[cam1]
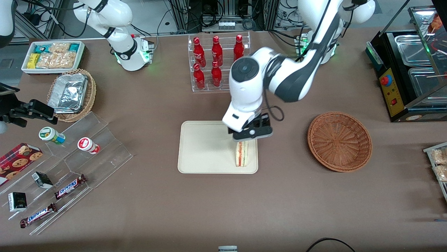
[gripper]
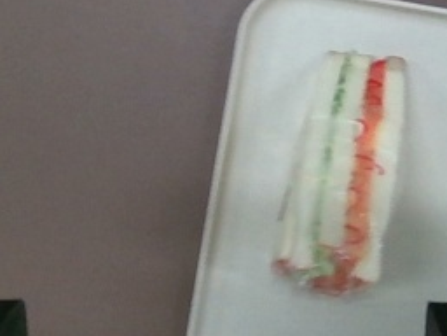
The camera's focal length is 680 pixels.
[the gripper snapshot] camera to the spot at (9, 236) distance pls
0.457 m from the camera.

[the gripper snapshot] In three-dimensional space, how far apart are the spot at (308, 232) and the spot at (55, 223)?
Just about 0.175 m.

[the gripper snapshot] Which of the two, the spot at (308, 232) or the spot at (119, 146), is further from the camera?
That's the spot at (119, 146).

